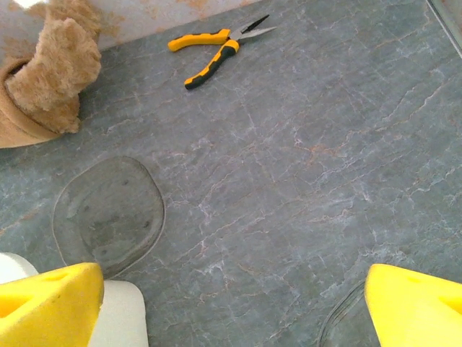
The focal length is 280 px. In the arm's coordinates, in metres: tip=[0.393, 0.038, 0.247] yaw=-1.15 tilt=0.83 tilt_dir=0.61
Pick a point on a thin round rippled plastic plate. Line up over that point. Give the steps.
Thin round rippled plastic plate: pixel (110, 212)
Where the gripper would land: (276, 275)
Gap right in the image ≈ -0.208 m
Gap up in the image ≈ 0.076 m
Image right, in the arm's axes = (cos(yaw), sin(yaw)) = (cos(-1.15), sin(-1.15)) = (0.408, -0.913)
Image up, in the arm's axes = (-sin(yaw), cos(yaw)) = (0.913, 0.408)
Move = gap right × image right + gap up × image up = -0.208 × (0.408, -0.913) + 0.076 × (0.913, 0.408) = (-0.015, 0.221) m
Goal = tip + move = (0.393, 0.038) + (-0.015, 0.221) = (0.378, 0.259) m
Length of the move = √((-0.015)² + 0.221²) = 0.222 m
Lined up before moving (within 0.02 m)? 0.222 ≥ 0.02, so no
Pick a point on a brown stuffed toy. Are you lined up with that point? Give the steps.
Brown stuffed toy: pixel (40, 87)
Where the gripper would land: (276, 275)
Gap right in the image ≈ -0.256 m
Gap up in the image ≈ 0.207 m
Image right, in the arm's axes = (cos(yaw), sin(yaw)) = (cos(-1.15), sin(-1.15)) = (0.408, -0.913)
Image up, in the arm's axes = (-sin(yaw), cos(yaw)) = (0.913, 0.408)
Move = gap right × image right + gap up × image up = -0.256 × (0.408, -0.913) + 0.207 × (0.913, 0.408) = (0.085, 0.318) m
Goal = tip + move = (0.393, 0.038) + (0.085, 0.318) = (0.478, 0.356) m
Length of the move = √(0.085² + 0.318²) = 0.329 m
Lined up (within 0.02 m)? 0.329 ≥ 0.02, so no
